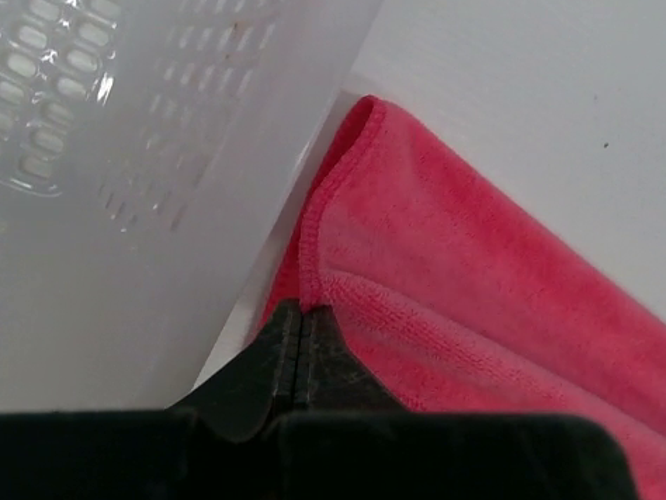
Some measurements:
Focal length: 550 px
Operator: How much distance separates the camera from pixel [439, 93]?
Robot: 0.218 m.
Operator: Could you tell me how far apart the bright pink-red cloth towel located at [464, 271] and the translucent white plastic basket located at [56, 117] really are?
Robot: 0.165 m.
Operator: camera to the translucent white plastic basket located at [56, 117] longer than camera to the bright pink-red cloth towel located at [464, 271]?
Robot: No.
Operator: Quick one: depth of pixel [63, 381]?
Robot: 0.198 m.
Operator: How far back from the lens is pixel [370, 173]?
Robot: 0.209 m.
